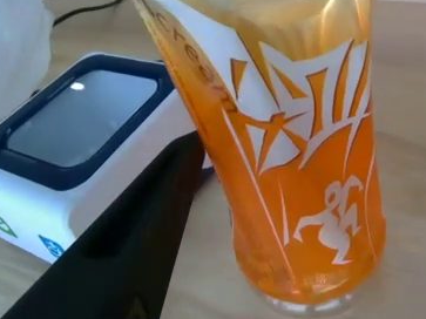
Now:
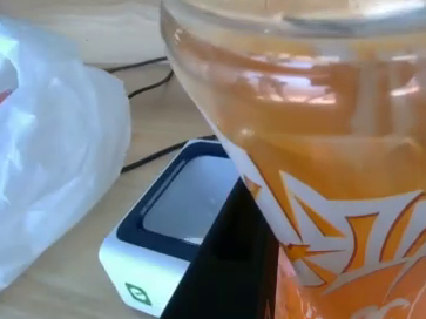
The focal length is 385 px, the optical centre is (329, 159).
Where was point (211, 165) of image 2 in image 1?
[110, 82]
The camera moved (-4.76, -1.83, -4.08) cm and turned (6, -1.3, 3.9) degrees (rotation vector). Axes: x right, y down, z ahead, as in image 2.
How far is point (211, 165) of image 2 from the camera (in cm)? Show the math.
Same point in image 1: (110, 82)
Lens distortion: small
Corrected for the turn = (110, 82) rotated by (-6, 1.3, -3.9) degrees = (121, 138)
Shift in x = 121 − 211 = -90 px
Pixels from centre = 121 − 329 = -208 px
Depth = (focal length × move right − pixels from centre × move ahead) ÷ shift = (385 × (-4.76) − (-208) × (-4.08)) ÷ (-90) = (-1832.6 − 848.64) ÷ (-90) = -2681.24 ÷ (-90) = 29.8 cm
